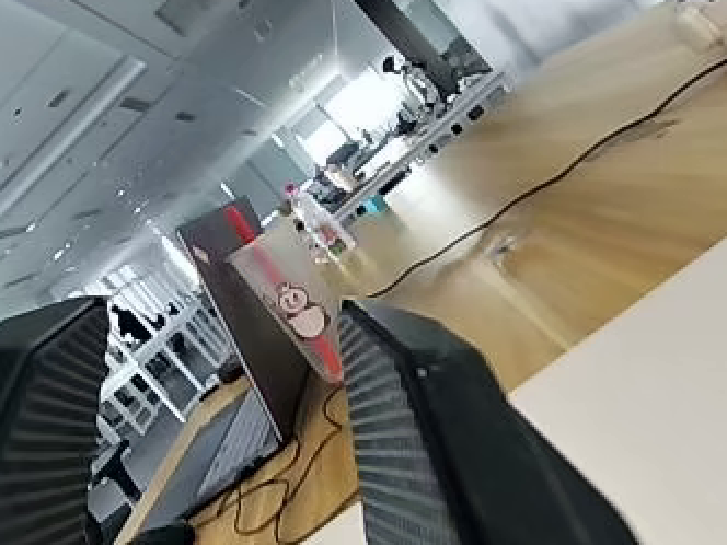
1. Say which is more distant from the camera: point 93,364 or point 364,283. Tell me briefly.
Farther: point 364,283
2. please estimate depth for point 544,388
Tell me briefly.
Depth: 40.0cm.
3. How far into the scene is point 561,373, counting from the camera? Answer in a sentence.
It's 40.1cm away.
4. What depth would a depth sensor at the camera report for point 649,134? Tell me briefly.
Estimated at 68.4cm.
5. Quick check: how far is point 241,213 from point 364,283? Answer in a sentence.
I'd say 34.5cm.
6. Which is the more faraway one, point 336,522 or point 241,213? Answer in a sentence.
Point 241,213 is the more distant one.
